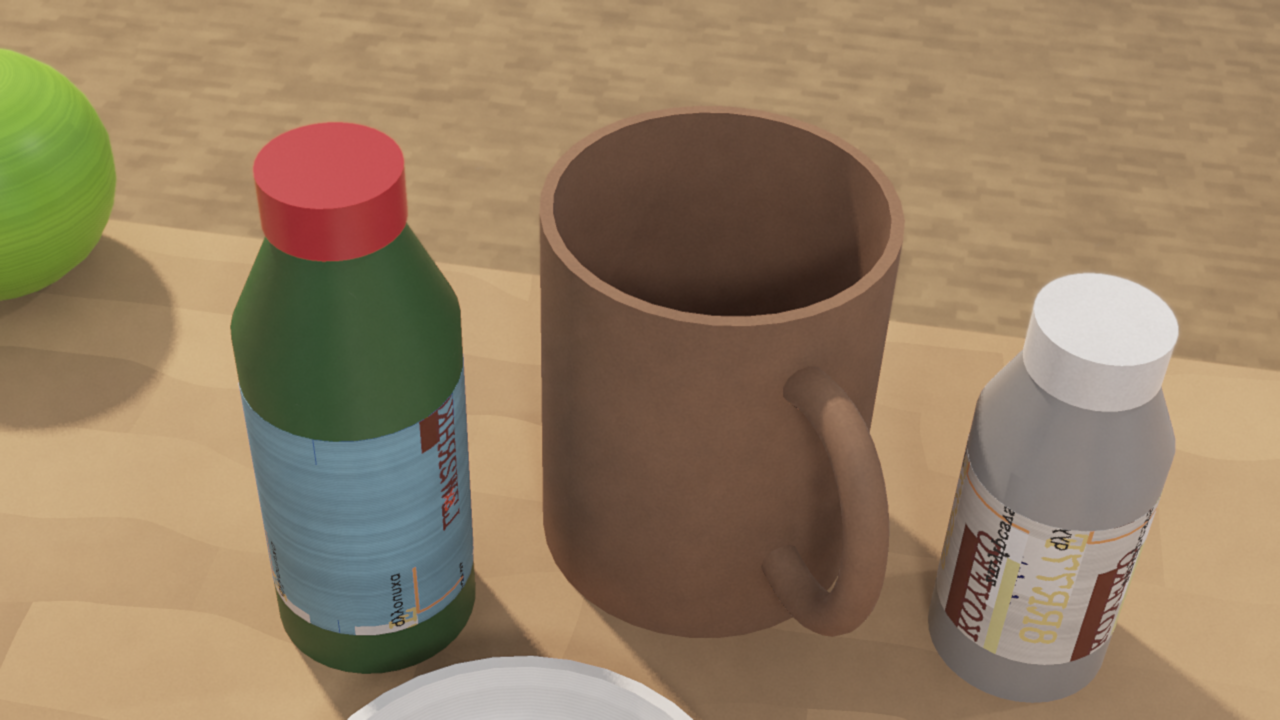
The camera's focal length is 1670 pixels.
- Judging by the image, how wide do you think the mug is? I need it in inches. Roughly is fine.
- 3 inches
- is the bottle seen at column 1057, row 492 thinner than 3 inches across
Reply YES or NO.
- YES
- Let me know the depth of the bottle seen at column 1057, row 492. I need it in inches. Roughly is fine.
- 14 inches
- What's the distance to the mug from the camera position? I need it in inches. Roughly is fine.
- 14 inches
